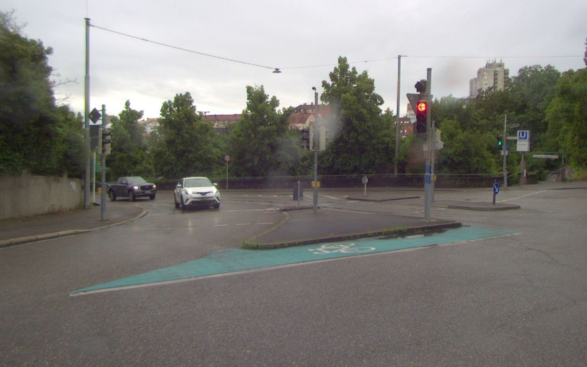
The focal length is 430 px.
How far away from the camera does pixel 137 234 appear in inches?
422

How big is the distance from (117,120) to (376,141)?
30533 mm

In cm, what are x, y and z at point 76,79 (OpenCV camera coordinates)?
(-885, -407, 1729)

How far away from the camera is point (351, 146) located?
116ft

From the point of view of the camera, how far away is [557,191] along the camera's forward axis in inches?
820

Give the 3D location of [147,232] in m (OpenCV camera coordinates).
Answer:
(-3.71, 1.19, 10.94)

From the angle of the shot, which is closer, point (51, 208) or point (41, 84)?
point (41, 84)

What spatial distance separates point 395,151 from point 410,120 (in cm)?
2035

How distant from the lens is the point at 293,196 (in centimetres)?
1823

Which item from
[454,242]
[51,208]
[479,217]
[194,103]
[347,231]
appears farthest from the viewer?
[194,103]

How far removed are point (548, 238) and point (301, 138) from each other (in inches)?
351

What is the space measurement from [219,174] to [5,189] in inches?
1041

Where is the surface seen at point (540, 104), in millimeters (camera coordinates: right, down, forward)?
(42432, -13005, 73096)

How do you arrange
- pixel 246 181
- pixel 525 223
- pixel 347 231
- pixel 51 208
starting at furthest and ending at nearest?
pixel 246 181 → pixel 51 208 → pixel 525 223 → pixel 347 231

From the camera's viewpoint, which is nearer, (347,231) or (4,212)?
(347,231)

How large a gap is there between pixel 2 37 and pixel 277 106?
28790mm

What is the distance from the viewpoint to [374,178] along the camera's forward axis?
32.2 m

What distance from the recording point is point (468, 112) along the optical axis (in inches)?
3089

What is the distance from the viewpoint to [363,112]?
32.6 m

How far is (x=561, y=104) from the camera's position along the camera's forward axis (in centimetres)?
3384

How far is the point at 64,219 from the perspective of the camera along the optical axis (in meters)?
13.9

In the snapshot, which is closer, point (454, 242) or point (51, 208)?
point (454, 242)

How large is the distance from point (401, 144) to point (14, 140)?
78.7 ft
